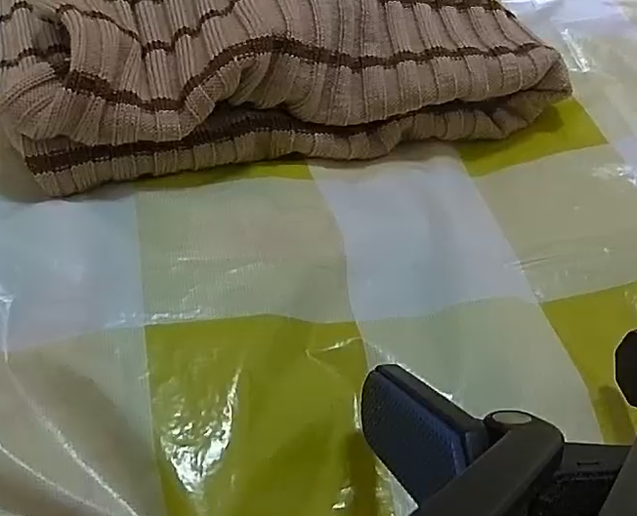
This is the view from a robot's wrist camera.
1. How much more depth does the spot at pixel <290, 162> have than the spot at pixel <264, 462>?
(A) 2.7 inches
(B) 1.5 inches
A
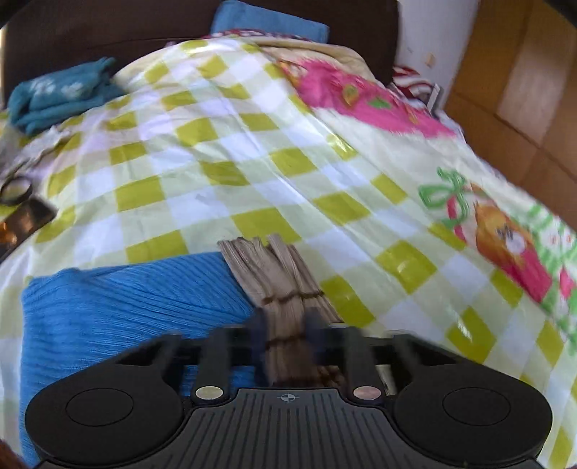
2. How much more depth does the spot at pixel <349, 137> have than the spot at pixel <119, 137>?
(A) 1.1 inches
(B) 1.7 inches
(C) 2.6 inches
(D) 4.0 inches
D
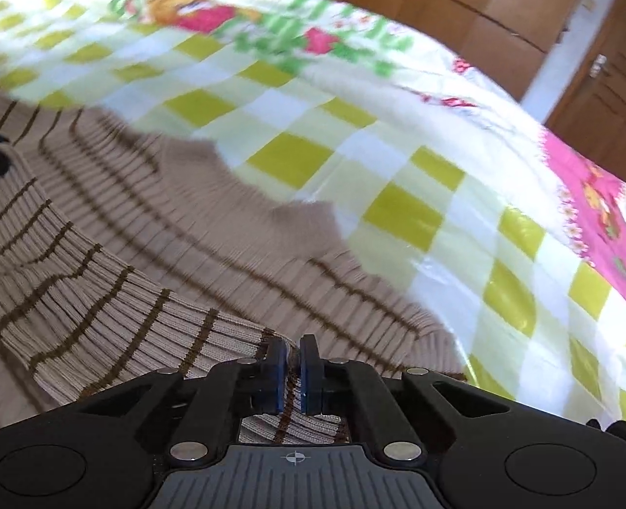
3. How much more depth does the spot at pixel <366, 99> have than the spot at pixel <31, 174>?
(A) 5.1 inches
(B) 12.2 inches
(C) 7.9 inches
(D) 19.1 inches
C
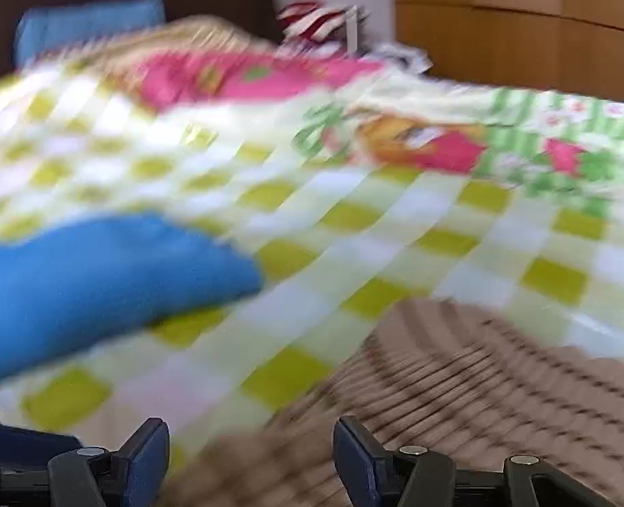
4. How much more depth does the spot at pixel <539, 62> have than the spot at pixel <350, 142>?
(A) 72.0 inches
(B) 157.2 inches
(C) 106.4 inches
(D) 48.7 inches
D
